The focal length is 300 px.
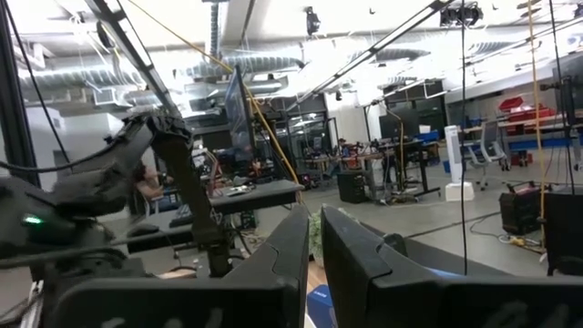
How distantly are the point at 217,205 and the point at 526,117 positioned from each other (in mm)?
5659

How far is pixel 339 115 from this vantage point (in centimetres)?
544.5

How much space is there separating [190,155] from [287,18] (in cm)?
362.2

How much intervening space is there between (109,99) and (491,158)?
18.210ft

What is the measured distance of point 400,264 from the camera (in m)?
0.063

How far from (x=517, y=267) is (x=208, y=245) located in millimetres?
2333

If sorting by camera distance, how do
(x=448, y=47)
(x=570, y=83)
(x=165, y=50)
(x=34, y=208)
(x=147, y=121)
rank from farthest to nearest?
(x=448, y=47) → (x=165, y=50) → (x=570, y=83) → (x=147, y=121) → (x=34, y=208)

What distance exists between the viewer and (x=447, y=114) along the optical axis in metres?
5.384

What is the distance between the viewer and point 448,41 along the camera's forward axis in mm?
4946

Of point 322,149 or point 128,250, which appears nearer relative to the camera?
point 128,250

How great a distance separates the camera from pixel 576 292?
0.115ft

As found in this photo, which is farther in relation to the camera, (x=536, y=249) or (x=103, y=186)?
(x=536, y=249)

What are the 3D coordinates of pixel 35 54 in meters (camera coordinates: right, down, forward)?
(-2.894, -1.259, 3.307)

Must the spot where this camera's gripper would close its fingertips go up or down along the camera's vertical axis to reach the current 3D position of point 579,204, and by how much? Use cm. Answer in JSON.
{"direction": "down", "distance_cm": 21.3}

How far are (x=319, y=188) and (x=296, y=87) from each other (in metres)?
1.893

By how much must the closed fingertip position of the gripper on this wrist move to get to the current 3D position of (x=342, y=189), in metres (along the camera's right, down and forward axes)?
(0.844, 0.382, 4.665)

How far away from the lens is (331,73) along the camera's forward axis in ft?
16.875

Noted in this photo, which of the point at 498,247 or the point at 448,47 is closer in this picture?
the point at 498,247

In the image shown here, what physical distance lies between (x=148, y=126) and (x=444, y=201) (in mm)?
4223

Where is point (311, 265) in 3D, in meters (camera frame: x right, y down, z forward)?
(0.056, 0.258, 0.757)

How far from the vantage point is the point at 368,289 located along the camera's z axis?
64 mm

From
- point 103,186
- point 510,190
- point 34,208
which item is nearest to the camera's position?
point 34,208

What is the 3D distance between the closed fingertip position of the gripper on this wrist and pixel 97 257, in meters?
0.331

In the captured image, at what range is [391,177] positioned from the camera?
4554 millimetres

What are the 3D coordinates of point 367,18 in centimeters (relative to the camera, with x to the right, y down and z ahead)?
(106.6, -201.9, 403.1)

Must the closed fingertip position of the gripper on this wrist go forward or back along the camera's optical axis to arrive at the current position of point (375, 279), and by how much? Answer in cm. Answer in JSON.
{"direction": "back", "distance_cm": 4.8}

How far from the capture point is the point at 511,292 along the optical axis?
35mm
